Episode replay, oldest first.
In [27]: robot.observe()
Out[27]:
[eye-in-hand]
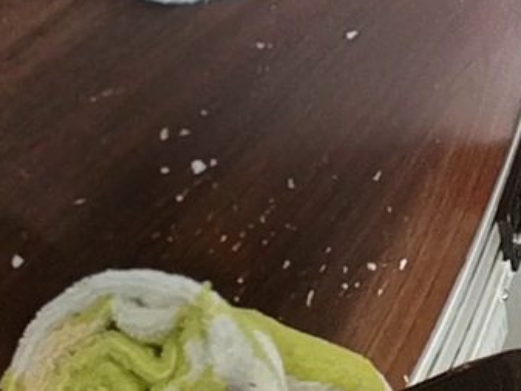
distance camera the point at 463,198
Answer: About 12.7 in
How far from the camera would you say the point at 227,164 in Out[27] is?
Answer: About 6.4 in
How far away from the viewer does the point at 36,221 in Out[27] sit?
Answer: About 4.6 in
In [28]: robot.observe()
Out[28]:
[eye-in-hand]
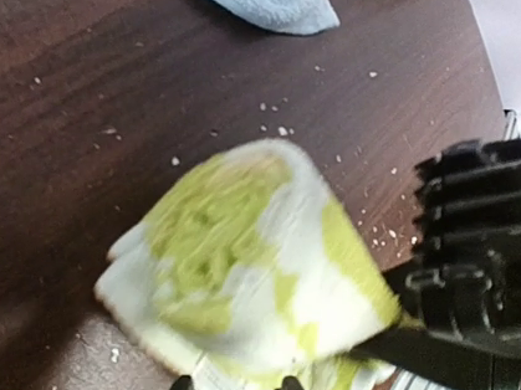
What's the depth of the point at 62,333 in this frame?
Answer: About 4.6 in
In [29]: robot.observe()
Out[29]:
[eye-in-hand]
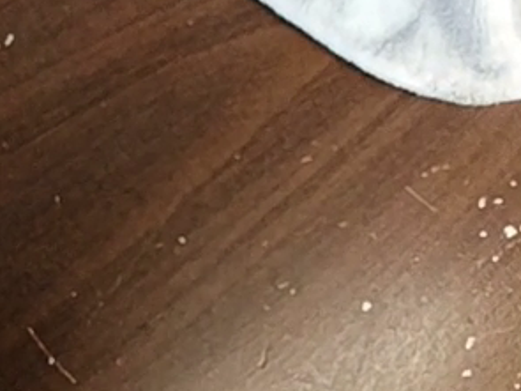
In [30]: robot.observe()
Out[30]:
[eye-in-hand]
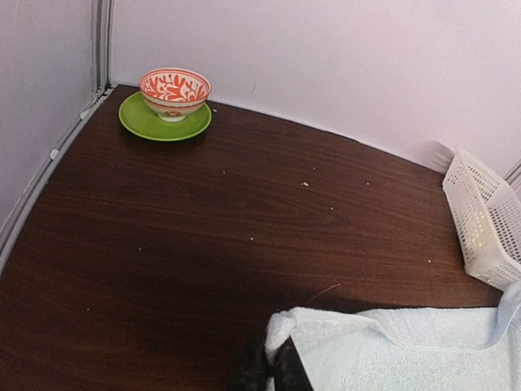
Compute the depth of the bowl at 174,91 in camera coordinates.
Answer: About 16.8 in
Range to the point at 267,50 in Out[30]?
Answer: About 17.6 in
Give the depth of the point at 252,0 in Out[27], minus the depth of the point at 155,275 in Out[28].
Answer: 2.1 in
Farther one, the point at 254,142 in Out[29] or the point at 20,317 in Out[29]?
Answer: The point at 254,142 in Out[29]
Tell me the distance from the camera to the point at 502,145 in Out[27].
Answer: About 15.5 in
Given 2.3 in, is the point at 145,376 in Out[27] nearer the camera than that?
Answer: No
